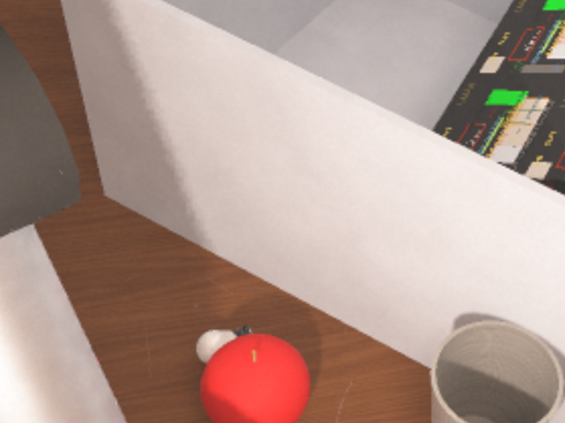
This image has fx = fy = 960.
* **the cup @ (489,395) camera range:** 64.7 cm.
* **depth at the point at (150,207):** 77.9 cm.
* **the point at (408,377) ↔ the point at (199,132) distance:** 22.6 cm.
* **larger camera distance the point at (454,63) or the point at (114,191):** The point at (454,63).
